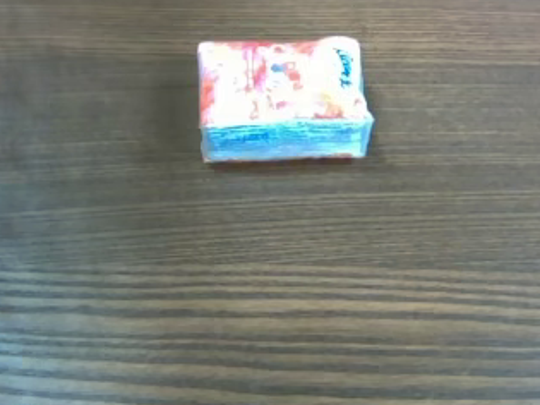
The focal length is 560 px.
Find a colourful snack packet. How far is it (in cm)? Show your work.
Pixel: (282, 90)
Edge pixels: (201, 102), (364, 96)
Size in pixels = sqrt((364 - 201)**2 + (102 - 96)**2) = 163 px
Physical size ~ 6.9 cm
Depth = focal length * physical size / size in pixels = 560 * 6.9 / 163 = 23.7 cm
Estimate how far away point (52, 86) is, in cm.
27.4
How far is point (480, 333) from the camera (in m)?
0.226
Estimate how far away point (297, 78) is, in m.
0.239
